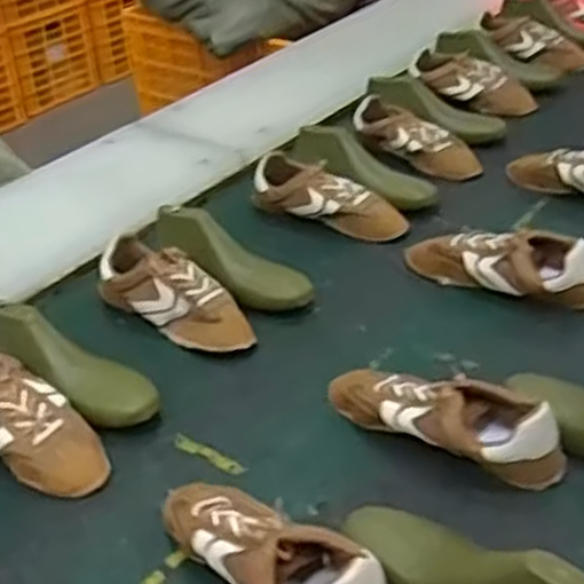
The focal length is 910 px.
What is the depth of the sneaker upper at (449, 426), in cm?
89.4
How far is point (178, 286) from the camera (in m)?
1.070
